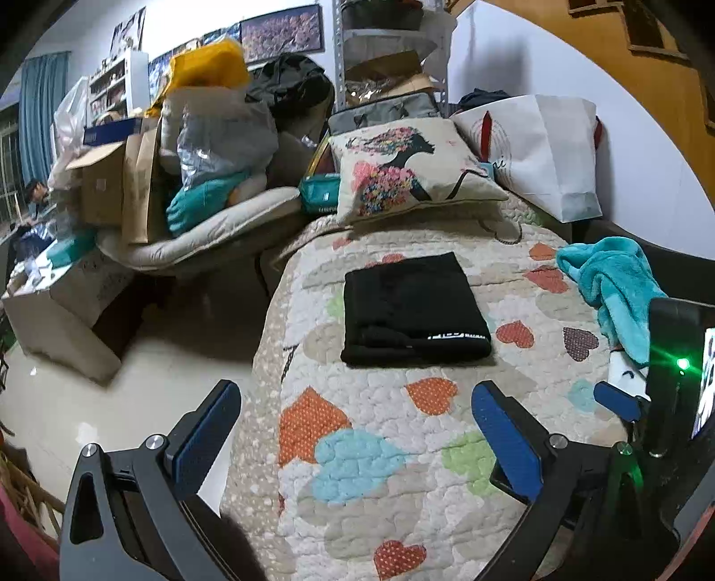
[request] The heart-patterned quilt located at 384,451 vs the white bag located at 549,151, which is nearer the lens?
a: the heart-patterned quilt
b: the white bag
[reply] a
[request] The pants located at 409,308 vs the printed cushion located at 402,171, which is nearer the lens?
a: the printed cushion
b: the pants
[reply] b
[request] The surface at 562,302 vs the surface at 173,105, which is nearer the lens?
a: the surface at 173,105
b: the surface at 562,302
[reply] b
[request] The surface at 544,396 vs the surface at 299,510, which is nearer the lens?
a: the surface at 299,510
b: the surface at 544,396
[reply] a
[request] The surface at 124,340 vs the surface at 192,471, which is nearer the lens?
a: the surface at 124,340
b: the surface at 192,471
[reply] b
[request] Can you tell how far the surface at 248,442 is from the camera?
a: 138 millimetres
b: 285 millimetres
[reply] b
